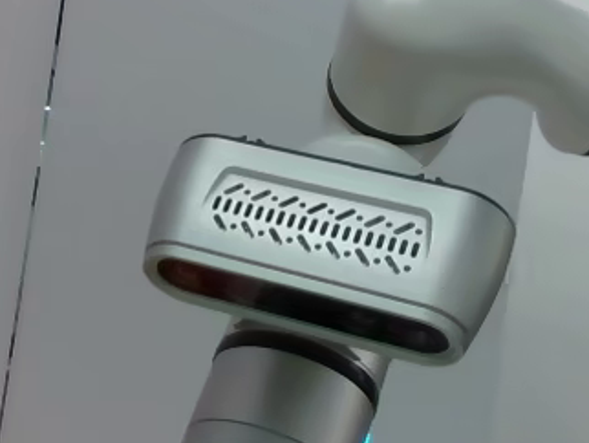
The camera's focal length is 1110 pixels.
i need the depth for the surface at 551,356 214.3 centimeters
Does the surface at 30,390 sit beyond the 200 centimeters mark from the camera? no
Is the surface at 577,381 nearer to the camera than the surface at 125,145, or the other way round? the surface at 125,145
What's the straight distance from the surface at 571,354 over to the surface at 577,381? 5.2 centimeters
